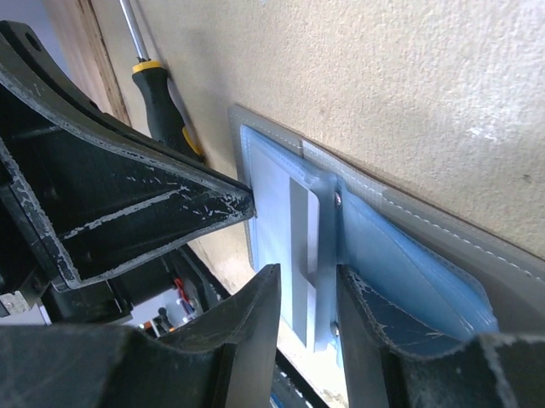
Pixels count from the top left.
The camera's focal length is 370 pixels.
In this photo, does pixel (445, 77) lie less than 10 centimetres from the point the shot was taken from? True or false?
true

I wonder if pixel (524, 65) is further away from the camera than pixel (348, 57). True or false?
false

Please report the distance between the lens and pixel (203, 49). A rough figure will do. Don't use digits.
nineteen centimetres

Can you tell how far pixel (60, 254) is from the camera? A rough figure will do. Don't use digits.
fifteen centimetres

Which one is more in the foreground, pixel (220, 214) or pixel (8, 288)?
pixel (8, 288)

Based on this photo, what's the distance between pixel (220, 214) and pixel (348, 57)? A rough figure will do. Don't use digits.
ten centimetres

